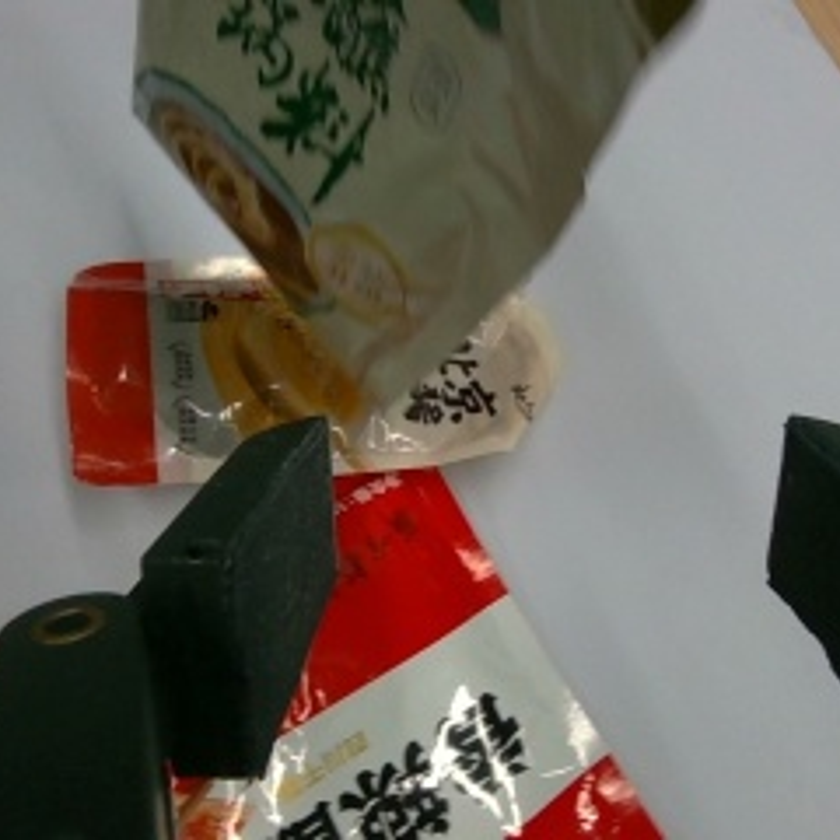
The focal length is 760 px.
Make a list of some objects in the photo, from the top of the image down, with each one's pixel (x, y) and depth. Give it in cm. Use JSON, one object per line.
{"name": "beige food packet", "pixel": [397, 169], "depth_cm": 15.6}
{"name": "red and yellow packet", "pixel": [173, 365], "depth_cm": 22.0}

